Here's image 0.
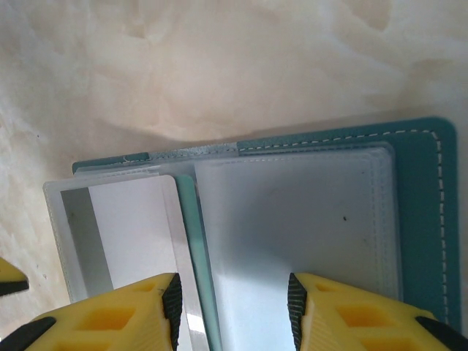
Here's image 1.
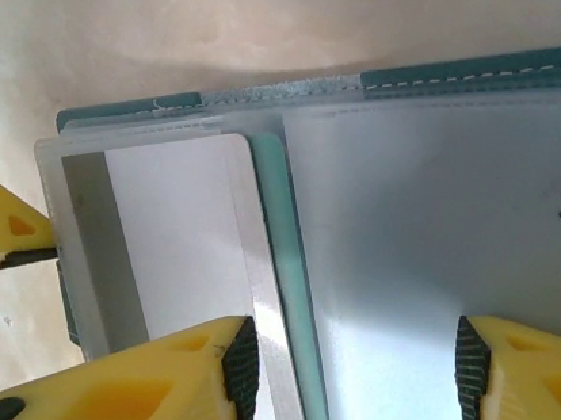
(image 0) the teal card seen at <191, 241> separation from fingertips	2.5 cm
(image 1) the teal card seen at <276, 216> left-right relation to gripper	left
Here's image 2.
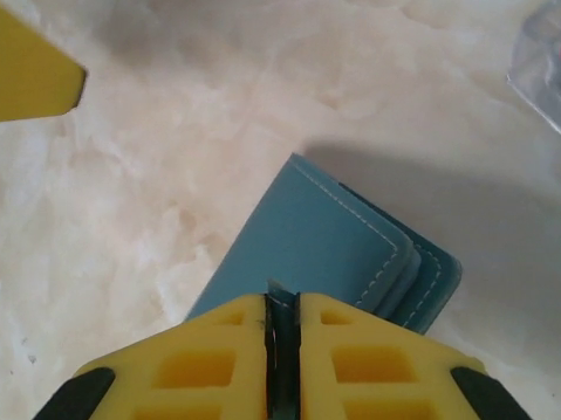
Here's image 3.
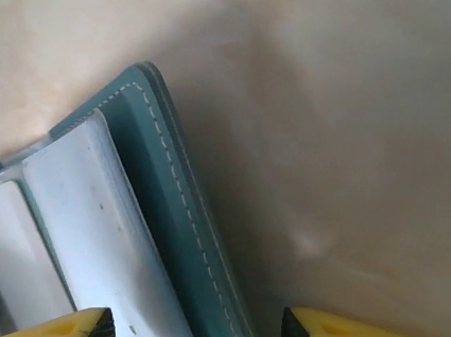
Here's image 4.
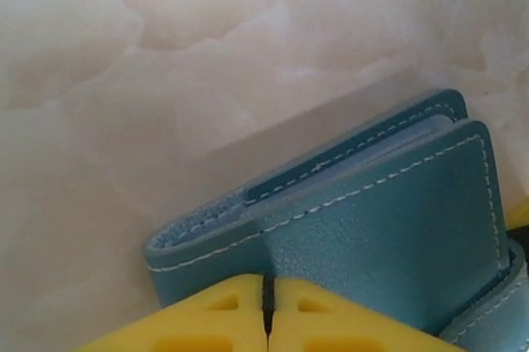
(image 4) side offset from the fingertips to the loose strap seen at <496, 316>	right 5.0 cm
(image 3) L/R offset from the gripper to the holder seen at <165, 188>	left 0.8 cm
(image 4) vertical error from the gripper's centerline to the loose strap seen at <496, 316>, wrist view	down 2.0 cm
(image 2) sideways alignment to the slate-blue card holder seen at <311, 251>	right 0.8 cm
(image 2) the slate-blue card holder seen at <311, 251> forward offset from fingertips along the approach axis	3.7 cm
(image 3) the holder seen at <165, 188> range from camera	9.5 cm
